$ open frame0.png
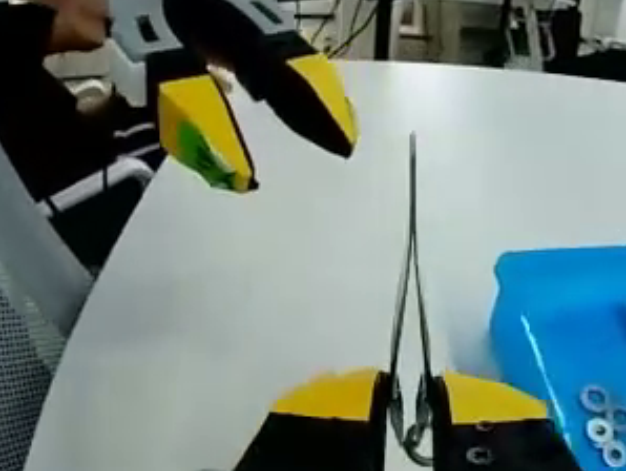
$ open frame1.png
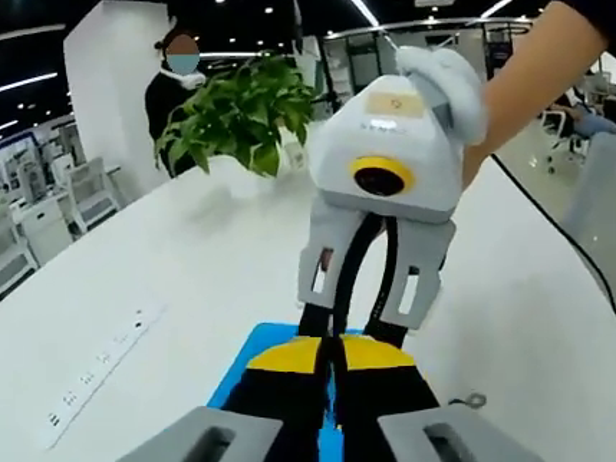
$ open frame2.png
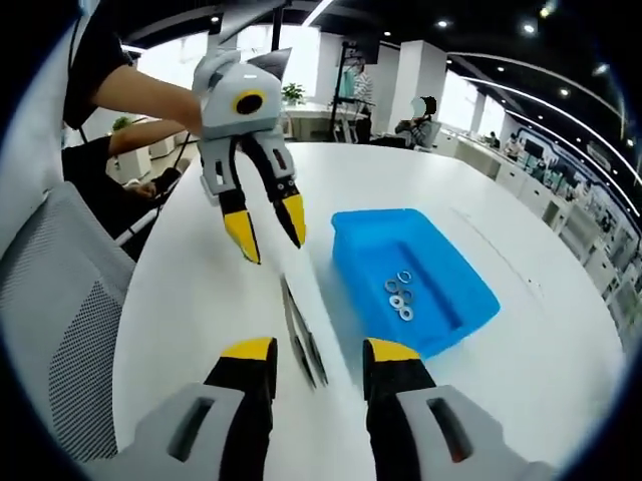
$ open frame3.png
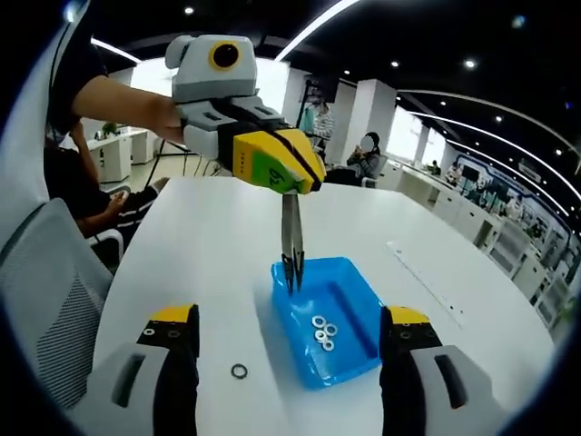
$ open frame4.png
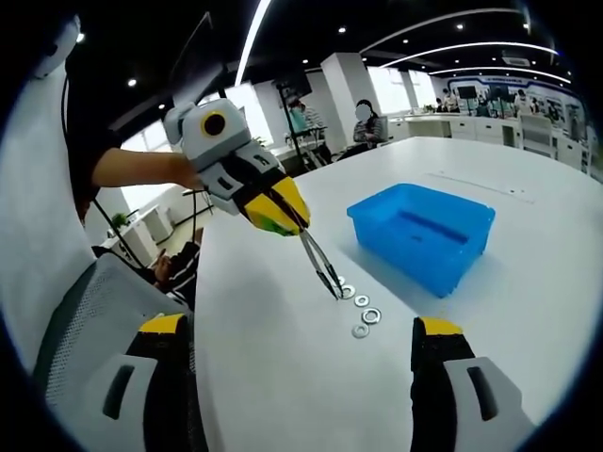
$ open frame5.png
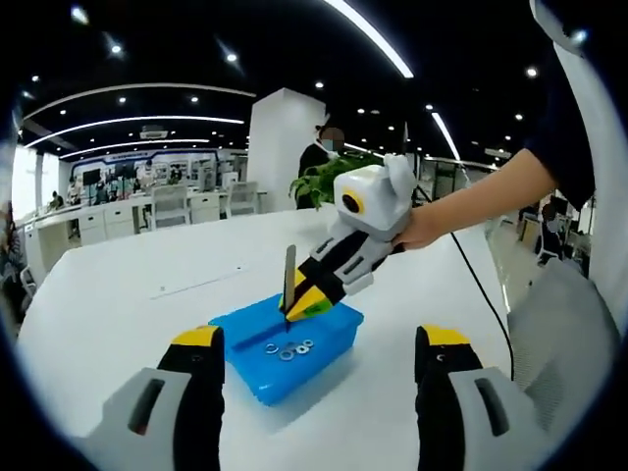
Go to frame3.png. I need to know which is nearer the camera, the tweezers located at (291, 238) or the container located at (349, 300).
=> the tweezers
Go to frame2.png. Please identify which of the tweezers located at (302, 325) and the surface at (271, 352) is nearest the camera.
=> the surface at (271, 352)
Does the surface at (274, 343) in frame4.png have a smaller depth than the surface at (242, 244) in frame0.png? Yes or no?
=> yes
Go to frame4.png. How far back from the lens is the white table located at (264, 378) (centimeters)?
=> roughly 14.0 centimeters
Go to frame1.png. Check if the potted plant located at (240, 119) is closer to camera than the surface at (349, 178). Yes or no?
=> no
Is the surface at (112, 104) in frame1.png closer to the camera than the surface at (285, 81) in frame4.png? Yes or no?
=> no
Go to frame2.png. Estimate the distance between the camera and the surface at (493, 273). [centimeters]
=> roughly 25.0 centimeters
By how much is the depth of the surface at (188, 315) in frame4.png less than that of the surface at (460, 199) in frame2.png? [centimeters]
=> 20.9 centimeters
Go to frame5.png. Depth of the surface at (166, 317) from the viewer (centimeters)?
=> roughly 26.2 centimeters
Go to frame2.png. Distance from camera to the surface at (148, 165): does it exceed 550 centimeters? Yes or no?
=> no
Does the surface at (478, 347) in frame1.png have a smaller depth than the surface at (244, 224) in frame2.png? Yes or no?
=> no
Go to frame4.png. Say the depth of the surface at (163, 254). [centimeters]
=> roughly 72.5 centimeters
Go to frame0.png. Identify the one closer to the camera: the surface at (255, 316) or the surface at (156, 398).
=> the surface at (156, 398)
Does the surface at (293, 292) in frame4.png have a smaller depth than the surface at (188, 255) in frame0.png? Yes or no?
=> yes
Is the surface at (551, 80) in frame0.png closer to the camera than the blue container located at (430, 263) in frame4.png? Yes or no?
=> no
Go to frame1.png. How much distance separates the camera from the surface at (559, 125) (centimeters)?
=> roughly 181.5 centimeters
